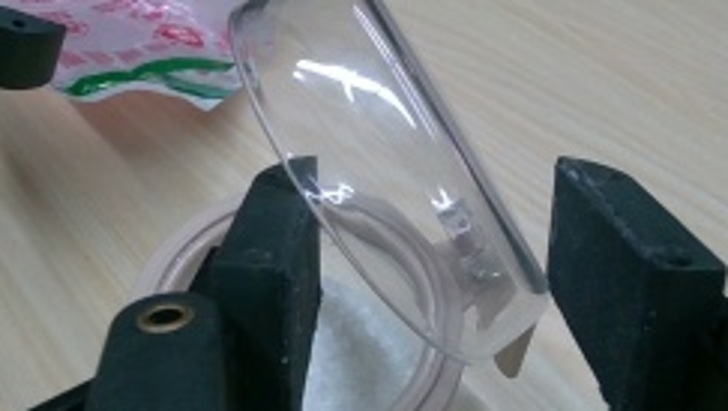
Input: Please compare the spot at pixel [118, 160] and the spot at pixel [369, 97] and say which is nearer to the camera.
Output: spot at pixel [369, 97]
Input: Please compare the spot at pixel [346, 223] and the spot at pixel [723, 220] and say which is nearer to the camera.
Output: spot at pixel [346, 223]
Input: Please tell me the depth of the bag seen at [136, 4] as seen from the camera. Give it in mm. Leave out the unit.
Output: 314
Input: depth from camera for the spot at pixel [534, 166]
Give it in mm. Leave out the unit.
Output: 314
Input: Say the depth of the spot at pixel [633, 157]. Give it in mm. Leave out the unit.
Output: 320
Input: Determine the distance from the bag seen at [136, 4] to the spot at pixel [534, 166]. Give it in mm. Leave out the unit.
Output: 209
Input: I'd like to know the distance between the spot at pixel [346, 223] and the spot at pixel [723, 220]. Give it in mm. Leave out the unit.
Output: 266
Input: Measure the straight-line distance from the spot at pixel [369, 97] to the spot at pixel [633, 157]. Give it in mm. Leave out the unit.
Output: 263
